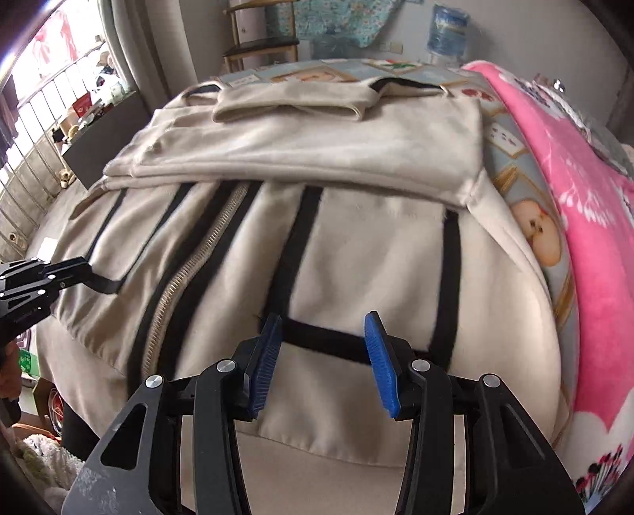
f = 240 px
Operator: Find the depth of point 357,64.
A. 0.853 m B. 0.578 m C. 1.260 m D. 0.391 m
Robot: D. 0.391 m
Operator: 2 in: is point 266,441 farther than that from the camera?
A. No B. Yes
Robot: B. Yes
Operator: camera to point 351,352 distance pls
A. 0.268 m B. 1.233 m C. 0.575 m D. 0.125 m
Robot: D. 0.125 m
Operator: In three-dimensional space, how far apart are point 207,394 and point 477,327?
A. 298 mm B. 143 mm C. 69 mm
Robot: B. 143 mm
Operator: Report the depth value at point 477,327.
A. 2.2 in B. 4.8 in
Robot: B. 4.8 in
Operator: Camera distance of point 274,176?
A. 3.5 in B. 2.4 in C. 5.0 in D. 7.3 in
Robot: D. 7.3 in
